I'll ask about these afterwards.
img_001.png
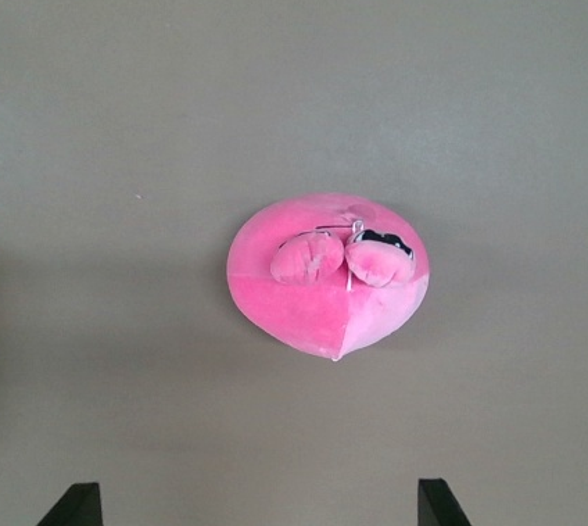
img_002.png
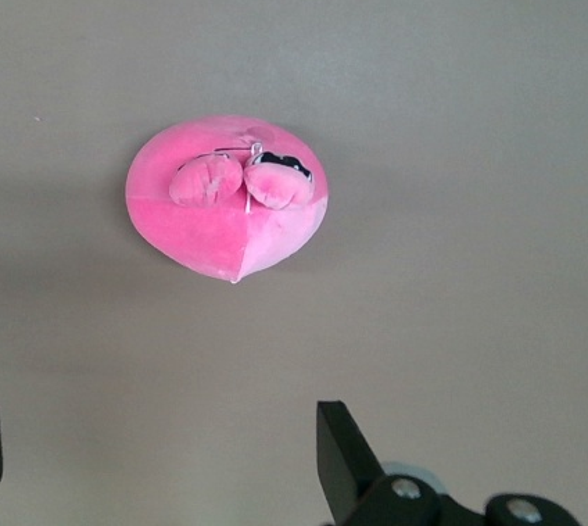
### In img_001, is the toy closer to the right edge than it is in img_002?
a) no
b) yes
b

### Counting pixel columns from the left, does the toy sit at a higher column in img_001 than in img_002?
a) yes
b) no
a

